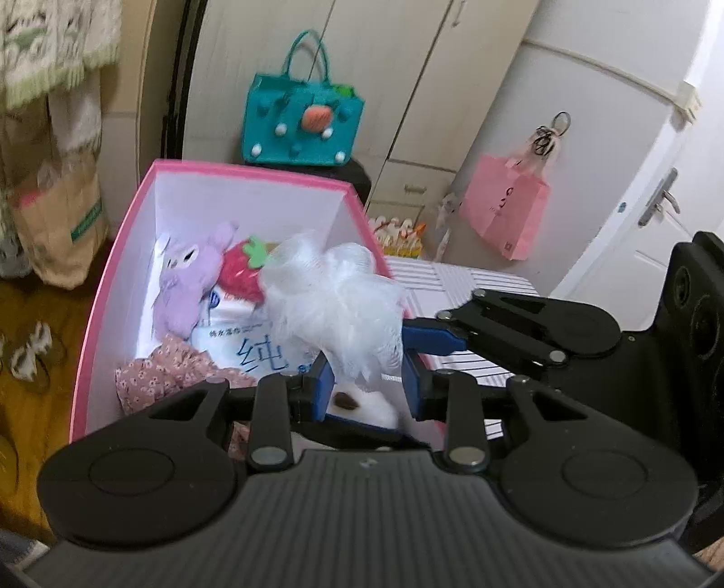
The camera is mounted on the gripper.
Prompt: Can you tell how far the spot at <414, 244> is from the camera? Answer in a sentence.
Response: The range from the camera to the spot at <414, 244> is 134.2 centimeters.

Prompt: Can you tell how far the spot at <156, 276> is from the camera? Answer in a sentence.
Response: The range from the camera to the spot at <156, 276> is 29.7 centimeters.

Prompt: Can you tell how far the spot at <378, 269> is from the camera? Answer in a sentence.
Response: The range from the camera to the spot at <378, 269> is 27.2 centimeters.

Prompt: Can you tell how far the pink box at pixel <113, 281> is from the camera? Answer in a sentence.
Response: The range from the camera to the pink box at pixel <113, 281> is 17.4 centimeters.

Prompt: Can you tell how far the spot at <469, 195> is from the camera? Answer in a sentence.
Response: The range from the camera to the spot at <469, 195> is 113.2 centimeters.

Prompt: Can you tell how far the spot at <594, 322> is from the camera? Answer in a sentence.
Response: The range from the camera to the spot at <594, 322> is 13.9 centimeters.

